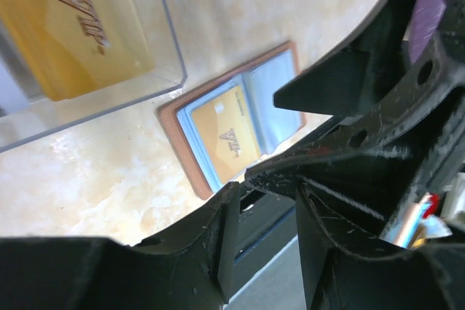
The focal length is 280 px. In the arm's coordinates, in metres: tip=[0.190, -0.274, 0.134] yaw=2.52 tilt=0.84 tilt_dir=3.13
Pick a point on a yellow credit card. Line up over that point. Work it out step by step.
Yellow credit card: at (221, 119)
Spot straight below the gripper: (166, 133)
Offset right in the picture ≈ 0.049 m
Offset up in the picture ≈ 0.003 m
Picture right, in the arm's axes = (cos(yaw), sin(yaw)) = (cos(2.52), sin(2.52)) = (-0.813, 0.582)
Picture up, in the arm's axes = (-sin(yaw), cos(yaw)) = (-0.582, -0.813)
Move = offset right × picture right + offset up × picture up = 0.049 × (-0.813, 0.582) + 0.003 × (-0.582, -0.813) = (-0.042, 0.026) m
New position = tip + move = (0.190, -0.274) + (-0.042, 0.026) = (0.148, -0.248) m
Distance to move = √((-0.042)² + 0.026²) = 0.049 m
Lined up to begin with (within 0.02 m)? 0.049 ≥ 0.02, so no
